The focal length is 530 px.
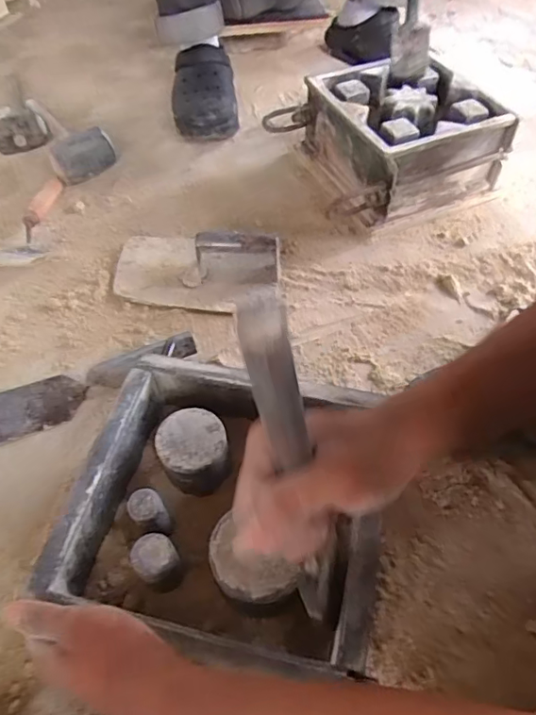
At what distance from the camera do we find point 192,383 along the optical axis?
49.0 cm

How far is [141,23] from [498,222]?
90.9 centimetres

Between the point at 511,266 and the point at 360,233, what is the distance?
0.218 m

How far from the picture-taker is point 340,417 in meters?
0.276

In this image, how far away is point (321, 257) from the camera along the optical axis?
2.463ft

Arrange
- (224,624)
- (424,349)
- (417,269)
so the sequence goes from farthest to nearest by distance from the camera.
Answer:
(417,269) > (424,349) > (224,624)

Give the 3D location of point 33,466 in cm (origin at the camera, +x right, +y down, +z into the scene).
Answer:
(-25.0, 11.6, 56.4)

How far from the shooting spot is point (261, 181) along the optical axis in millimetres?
864

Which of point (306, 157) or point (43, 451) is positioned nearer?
point (43, 451)

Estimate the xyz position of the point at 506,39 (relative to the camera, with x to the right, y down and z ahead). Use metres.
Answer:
(0.555, -0.742, 1.232)

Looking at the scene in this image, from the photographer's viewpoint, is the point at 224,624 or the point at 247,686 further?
the point at 224,624

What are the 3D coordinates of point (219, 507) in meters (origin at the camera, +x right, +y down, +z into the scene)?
(-0.044, 0.136, 0.479)

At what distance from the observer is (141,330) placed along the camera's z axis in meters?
0.669

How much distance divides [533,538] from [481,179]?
0.543 meters

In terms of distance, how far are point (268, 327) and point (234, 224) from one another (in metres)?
0.611

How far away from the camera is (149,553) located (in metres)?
0.390

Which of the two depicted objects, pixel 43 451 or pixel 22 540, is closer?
pixel 22 540

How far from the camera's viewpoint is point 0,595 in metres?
0.487

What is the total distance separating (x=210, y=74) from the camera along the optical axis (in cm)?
87.2

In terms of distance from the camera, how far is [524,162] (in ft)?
2.948

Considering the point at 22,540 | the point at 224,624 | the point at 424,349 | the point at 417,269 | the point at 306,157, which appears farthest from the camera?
the point at 306,157

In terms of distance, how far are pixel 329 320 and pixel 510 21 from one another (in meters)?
1.094

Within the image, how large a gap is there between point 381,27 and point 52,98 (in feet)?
2.139
